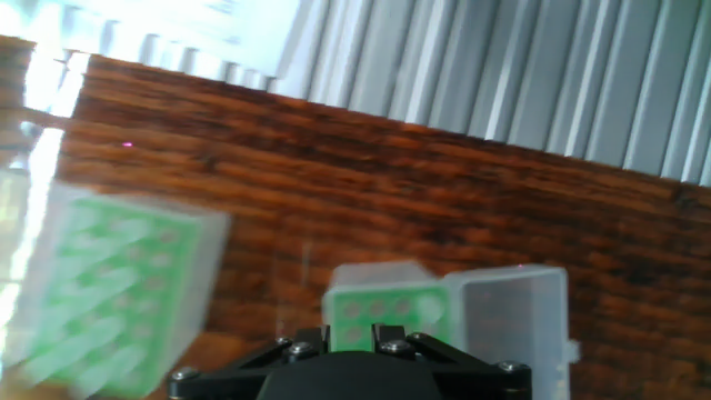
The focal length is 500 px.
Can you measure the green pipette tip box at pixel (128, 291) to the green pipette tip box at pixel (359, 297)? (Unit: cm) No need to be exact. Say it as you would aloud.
sixteen centimetres
